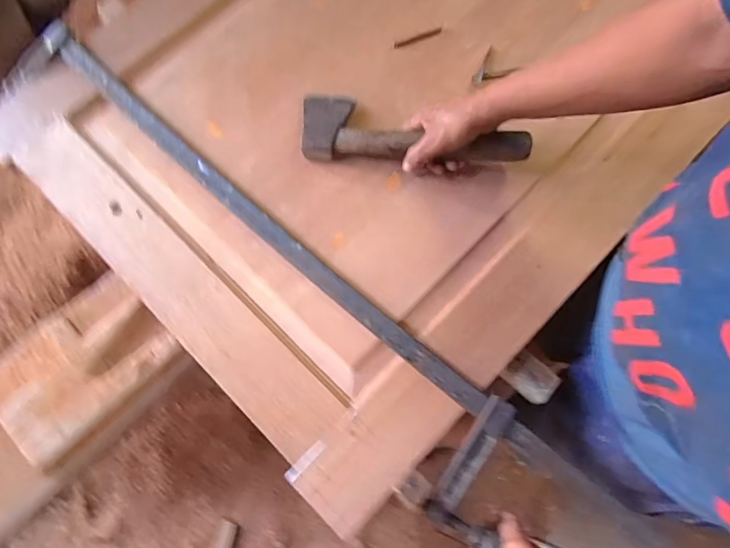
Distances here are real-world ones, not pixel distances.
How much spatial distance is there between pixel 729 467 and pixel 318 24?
75.5 cm

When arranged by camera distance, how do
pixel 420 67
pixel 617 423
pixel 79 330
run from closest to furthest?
pixel 617 423 < pixel 79 330 < pixel 420 67

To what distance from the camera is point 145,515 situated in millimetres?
1151

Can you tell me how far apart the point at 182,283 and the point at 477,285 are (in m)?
0.397

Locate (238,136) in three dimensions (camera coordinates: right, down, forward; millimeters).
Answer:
(-193, -207, 699)

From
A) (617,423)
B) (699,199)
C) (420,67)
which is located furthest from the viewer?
(420,67)

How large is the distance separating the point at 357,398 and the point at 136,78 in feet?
1.956

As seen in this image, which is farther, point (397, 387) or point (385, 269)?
point (385, 269)

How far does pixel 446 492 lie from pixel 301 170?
47.3cm

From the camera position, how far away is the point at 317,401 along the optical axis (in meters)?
0.579

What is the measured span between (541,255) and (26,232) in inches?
37.14

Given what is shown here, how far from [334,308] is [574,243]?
34.1 centimetres

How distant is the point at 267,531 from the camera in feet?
3.848

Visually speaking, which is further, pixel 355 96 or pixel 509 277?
pixel 355 96

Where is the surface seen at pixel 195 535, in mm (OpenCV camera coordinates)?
(-444, 687, 1151)

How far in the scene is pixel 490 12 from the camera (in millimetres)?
790

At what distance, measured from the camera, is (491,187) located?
2.227 ft

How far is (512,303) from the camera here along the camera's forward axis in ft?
2.079

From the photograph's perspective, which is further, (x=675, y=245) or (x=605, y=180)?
(x=605, y=180)

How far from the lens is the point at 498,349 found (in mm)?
609

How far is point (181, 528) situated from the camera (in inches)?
45.29

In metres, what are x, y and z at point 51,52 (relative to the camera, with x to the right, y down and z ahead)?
(-0.496, -0.349, 0.714)

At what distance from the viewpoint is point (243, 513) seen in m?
1.171
